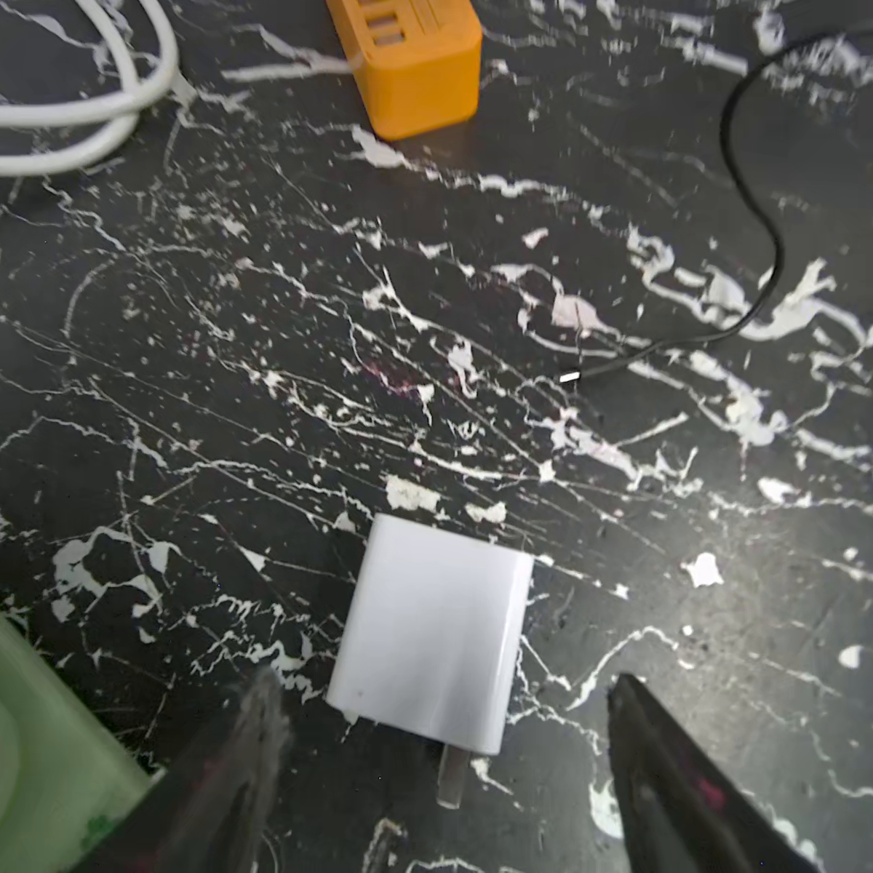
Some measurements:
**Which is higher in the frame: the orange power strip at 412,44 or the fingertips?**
The orange power strip at 412,44

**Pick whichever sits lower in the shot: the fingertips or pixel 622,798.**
Pixel 622,798

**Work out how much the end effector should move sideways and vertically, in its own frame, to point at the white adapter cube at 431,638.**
Left: 0.5 cm, down: 2.3 cm

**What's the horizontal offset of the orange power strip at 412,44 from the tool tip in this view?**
Left: 1.4 cm

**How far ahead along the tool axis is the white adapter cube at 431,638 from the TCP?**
3.4 cm

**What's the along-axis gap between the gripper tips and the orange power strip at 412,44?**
17.1 cm

